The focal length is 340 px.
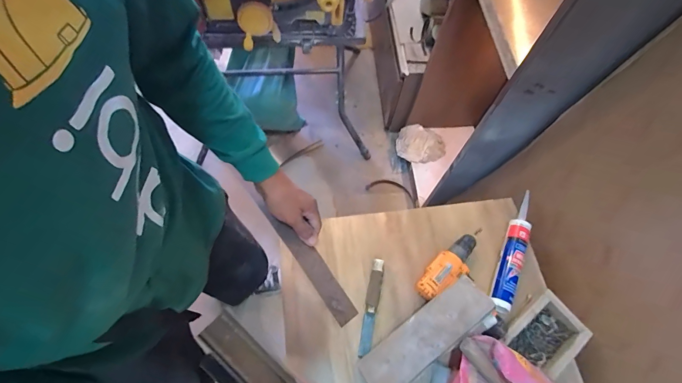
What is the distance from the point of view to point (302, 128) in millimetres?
1646

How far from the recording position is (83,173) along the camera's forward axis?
22.3cm

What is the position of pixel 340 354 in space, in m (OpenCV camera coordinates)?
(0.000, 0.342, 0.711)

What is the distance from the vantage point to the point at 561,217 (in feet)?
2.57

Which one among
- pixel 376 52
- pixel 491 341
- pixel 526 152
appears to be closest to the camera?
pixel 491 341

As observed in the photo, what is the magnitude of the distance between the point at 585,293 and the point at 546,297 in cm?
8.9

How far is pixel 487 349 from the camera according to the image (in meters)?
0.67

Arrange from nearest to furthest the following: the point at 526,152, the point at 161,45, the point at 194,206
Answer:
the point at 161,45 < the point at 194,206 < the point at 526,152

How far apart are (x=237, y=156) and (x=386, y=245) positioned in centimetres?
46.1

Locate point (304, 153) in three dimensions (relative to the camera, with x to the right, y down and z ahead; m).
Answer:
(-0.171, -0.175, 1.584)

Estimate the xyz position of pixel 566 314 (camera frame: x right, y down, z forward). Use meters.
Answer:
(0.482, 0.263, 0.727)

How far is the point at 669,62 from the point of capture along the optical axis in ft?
1.94

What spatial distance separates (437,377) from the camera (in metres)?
0.69

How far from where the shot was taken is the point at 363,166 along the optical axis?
155.3 cm

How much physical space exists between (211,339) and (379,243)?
0.45 meters

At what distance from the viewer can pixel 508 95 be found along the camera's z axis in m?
0.81

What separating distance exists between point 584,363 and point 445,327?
1.162ft

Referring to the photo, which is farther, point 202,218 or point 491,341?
point 491,341

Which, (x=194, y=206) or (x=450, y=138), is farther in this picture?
(x=450, y=138)

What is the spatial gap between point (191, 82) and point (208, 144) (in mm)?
100

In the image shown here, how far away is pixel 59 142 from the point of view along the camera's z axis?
204 mm

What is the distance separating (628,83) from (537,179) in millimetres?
276

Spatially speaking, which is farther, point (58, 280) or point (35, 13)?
point (58, 280)
